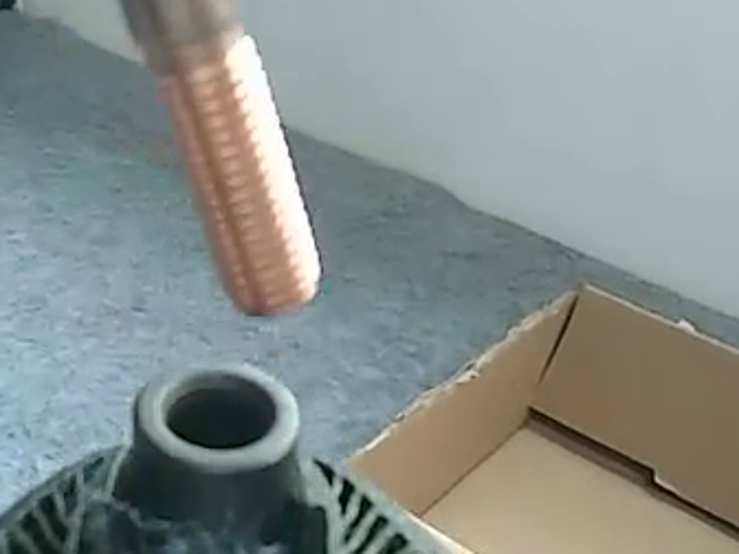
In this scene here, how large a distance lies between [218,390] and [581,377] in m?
0.271

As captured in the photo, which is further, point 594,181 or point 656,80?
point 594,181

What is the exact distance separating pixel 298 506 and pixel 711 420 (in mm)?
264

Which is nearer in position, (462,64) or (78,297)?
(78,297)

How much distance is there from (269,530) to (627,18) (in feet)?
1.366

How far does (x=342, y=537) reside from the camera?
0.106m

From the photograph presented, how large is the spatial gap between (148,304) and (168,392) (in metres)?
0.310

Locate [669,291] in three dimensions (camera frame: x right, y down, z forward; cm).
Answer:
(14.5, 0.7, 50.0)

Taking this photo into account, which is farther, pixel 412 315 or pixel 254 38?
pixel 254 38

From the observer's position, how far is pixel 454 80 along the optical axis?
0.540 metres

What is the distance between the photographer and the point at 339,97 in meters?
0.589

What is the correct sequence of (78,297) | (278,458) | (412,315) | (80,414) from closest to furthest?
(278,458) → (80,414) → (78,297) → (412,315)

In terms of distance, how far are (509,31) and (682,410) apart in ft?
0.781

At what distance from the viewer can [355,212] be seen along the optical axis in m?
0.523

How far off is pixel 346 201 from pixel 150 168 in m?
0.109

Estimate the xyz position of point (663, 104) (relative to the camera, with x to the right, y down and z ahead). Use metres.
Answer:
(0.135, -0.080, 0.478)

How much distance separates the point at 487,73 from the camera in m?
0.528

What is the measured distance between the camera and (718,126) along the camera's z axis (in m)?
0.467

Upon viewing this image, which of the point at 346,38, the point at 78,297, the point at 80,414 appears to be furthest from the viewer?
the point at 346,38

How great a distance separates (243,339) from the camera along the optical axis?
0.398m

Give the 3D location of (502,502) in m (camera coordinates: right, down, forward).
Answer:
(0.044, 0.075, 0.336)

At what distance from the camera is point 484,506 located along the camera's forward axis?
0.332m

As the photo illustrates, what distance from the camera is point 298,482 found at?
11.1cm
